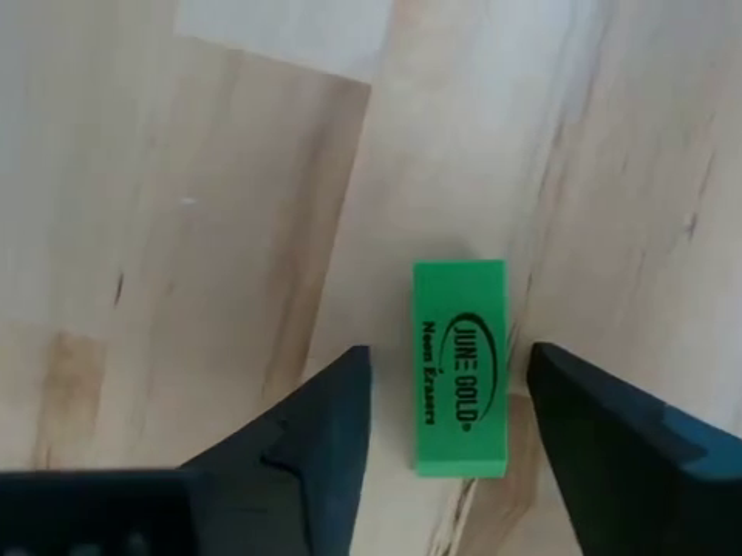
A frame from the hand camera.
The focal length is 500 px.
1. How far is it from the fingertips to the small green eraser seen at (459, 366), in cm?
1.4
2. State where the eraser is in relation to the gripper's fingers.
The eraser is between the two dark gripper fingers.
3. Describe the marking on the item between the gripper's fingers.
It has black printed text reading "June Gold" and "Neon Erasers", with a curved line around part of the brand name.
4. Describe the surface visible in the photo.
It is a light wooden surface made of joined planks with darker grain streaks.
